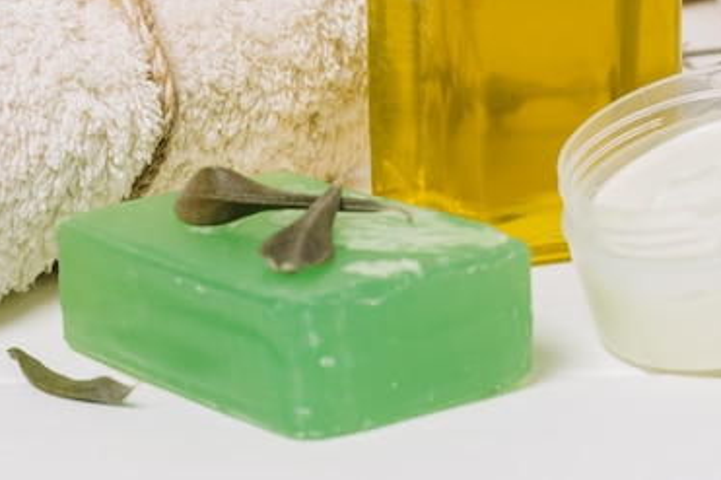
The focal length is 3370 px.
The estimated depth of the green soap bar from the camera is 646 millimeters.
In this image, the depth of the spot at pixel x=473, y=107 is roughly 742 millimeters.
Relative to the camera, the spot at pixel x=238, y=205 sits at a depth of 688 millimeters.
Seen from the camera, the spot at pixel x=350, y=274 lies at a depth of 656 millimeters.
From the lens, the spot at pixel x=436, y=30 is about 745 millimeters away.
